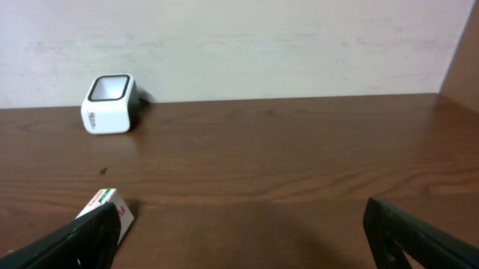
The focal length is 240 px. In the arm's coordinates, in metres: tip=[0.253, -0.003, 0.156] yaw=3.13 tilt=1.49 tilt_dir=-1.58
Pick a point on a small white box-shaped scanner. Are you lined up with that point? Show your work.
Small white box-shaped scanner: at (110, 103)
Spot straight below the gripper: below the image
Error right in the image ≈ -0.247 m
Error up in the image ≈ 0.364 m
Image right, in the arm's axes = (cos(yaw), sin(yaw)) = (cos(3.13), sin(3.13)) = (-1.000, 0.012)
Image up, in the arm's axes = (-sin(yaw), cos(yaw)) = (-0.012, -1.000)
Move = error right × image right + error up × image up = -0.247 × (-1.000, 0.012) + 0.364 × (-0.012, -1.000) = (0.243, -0.367) m
New position = tip + move = (0.253, -0.003) + (0.243, -0.367) = (0.496, -0.370) m
Distance to move = √(0.243² + (-0.367)²) = 0.440 m
Lined up (within 0.02 m)? 0.440 ≥ 0.02, so no
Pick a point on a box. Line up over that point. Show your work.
Box: at (107, 194)
Spot straight below the gripper: below the image
Error right in the image ≈ -0.148 m
Error up in the image ≈ 0.133 m
Image right, in the arm's axes = (cos(yaw), sin(yaw)) = (cos(3.13), sin(3.13)) = (-1.000, 0.012)
Image up, in the arm's axes = (-sin(yaw), cos(yaw)) = (-0.012, -1.000)
Move = error right × image right + error up × image up = -0.148 × (-1.000, 0.012) + 0.133 × (-0.012, -1.000) = (0.146, -0.135) m
New position = tip + move = (0.253, -0.003) + (0.146, -0.135) = (0.399, -0.138) m
Distance to move = √(0.146² + (-0.135)²) = 0.199 m
Lined up already (within 0.02 m)? 0.199 ≥ 0.02, so no
